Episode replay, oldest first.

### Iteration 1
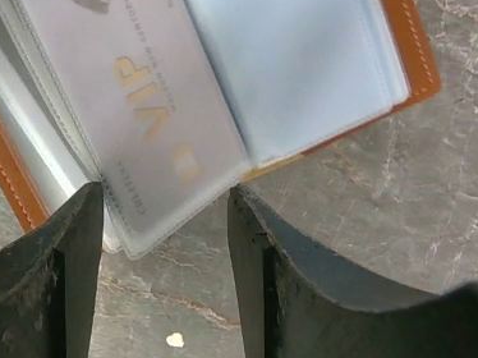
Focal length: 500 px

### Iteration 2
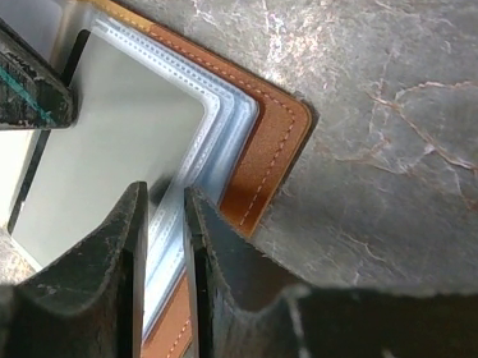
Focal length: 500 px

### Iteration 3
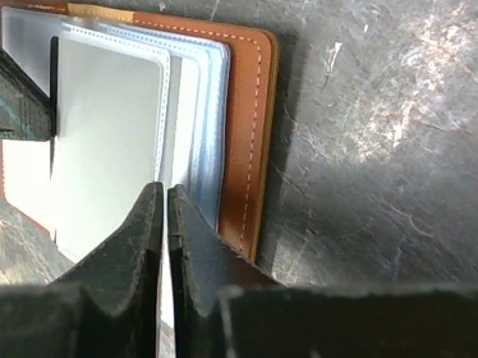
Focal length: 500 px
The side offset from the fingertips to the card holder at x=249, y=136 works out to 2.3 cm right.
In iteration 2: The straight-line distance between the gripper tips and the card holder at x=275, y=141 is 3.6 cm.
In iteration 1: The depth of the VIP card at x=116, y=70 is 14.8 cm.
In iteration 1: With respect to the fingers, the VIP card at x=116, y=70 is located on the left.
